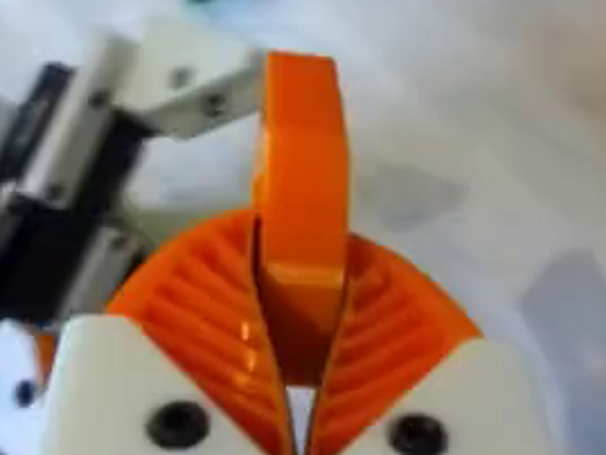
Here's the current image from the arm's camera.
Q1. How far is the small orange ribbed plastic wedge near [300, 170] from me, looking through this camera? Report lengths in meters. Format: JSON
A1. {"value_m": 0.185}

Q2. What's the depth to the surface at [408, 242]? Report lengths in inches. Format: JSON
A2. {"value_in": 17.2}

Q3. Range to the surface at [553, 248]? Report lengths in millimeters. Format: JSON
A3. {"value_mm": 397}

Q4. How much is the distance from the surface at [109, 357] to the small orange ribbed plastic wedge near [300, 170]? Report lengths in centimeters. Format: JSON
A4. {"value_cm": 6.0}

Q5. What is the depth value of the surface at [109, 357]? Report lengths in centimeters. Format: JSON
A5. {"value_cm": 15.3}

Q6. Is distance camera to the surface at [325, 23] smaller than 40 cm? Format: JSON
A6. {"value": false}

